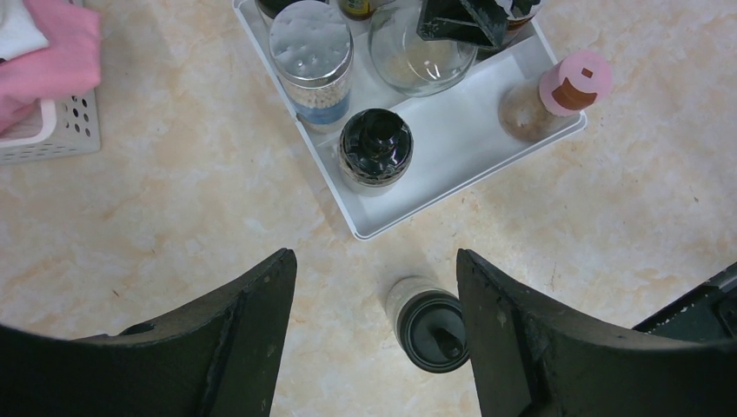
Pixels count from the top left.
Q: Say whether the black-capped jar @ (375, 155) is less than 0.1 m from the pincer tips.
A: no
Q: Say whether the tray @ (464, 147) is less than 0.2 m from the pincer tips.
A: no
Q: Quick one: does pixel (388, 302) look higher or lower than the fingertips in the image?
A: lower
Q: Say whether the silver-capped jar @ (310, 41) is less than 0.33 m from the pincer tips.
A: yes
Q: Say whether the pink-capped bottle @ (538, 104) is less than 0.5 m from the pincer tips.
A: yes
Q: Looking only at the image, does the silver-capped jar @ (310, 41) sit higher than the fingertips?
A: yes
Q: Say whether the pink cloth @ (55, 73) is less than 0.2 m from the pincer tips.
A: no
